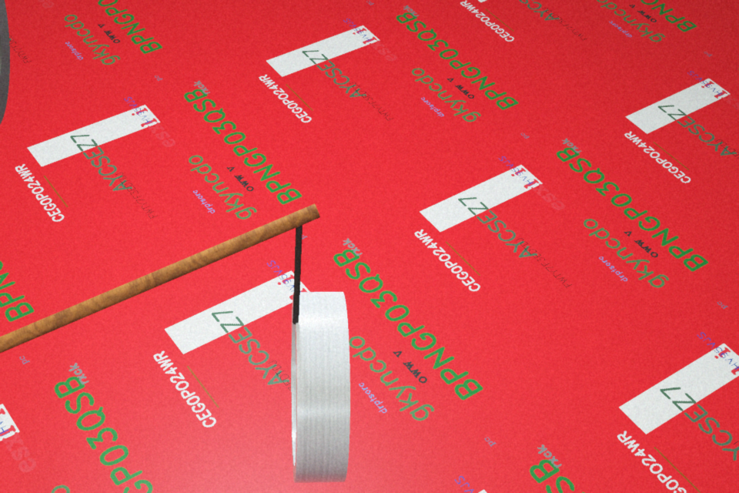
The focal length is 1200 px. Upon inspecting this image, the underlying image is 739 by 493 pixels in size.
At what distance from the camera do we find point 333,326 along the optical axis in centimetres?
55.6

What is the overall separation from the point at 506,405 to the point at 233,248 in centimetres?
41.8

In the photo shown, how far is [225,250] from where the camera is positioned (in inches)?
19.80

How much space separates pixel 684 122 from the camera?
111.8 cm

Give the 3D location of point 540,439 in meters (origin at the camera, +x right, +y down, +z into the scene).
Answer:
(0.122, 0.137, 0.855)

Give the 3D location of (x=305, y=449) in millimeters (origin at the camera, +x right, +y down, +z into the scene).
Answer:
(-29, 93, 549)

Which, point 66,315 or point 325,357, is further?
point 325,357

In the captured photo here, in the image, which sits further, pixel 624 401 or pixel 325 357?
pixel 624 401

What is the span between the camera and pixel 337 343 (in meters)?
0.550

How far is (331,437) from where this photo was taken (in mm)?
547

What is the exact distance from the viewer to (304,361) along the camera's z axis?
545mm

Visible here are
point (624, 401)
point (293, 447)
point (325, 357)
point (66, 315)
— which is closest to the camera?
point (66, 315)

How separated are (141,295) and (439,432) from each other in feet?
0.834

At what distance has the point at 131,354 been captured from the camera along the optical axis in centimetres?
88.3

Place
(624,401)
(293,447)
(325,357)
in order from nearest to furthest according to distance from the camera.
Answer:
(325,357) → (293,447) → (624,401)

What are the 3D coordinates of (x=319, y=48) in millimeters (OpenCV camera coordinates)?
(-49, -190, 1160)

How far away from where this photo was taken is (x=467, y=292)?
3.115 feet

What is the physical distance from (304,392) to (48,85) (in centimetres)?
64.7

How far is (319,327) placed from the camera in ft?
1.819

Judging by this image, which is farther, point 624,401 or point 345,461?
point 624,401

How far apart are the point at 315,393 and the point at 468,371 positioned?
365 millimetres

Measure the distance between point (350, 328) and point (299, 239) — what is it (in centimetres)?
40.5

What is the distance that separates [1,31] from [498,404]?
47.4cm
